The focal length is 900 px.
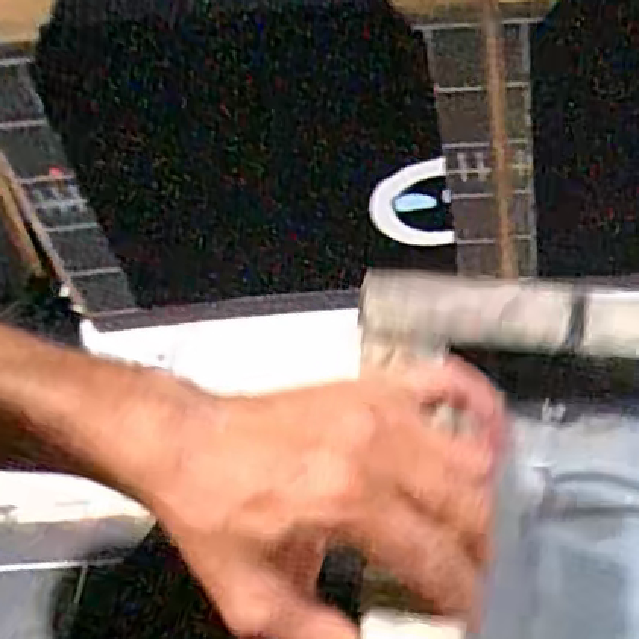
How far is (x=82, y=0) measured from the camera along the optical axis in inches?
63.22

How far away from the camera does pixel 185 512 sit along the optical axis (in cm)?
33.3

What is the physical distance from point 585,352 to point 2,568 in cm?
41.5

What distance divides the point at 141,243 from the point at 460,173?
539mm

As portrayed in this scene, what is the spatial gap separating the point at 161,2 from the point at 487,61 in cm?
57.5

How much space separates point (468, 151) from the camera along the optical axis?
1408mm

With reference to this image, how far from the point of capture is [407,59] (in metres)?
1.400

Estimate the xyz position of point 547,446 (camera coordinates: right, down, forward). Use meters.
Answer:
(0.112, 0.063, 0.430)

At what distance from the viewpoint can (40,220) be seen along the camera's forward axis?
1522 millimetres

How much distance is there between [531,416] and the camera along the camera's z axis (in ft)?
1.446

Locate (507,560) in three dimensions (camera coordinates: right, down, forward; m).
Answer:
(0.085, 0.109, 0.395)

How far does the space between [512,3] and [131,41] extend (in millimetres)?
681

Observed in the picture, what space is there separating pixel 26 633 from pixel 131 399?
310 millimetres

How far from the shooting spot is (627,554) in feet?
1.301

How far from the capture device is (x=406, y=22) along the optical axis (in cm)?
136.9

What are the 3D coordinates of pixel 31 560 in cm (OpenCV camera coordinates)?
(-18.6, 16.0, 62.2)

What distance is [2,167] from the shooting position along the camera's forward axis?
1489 mm
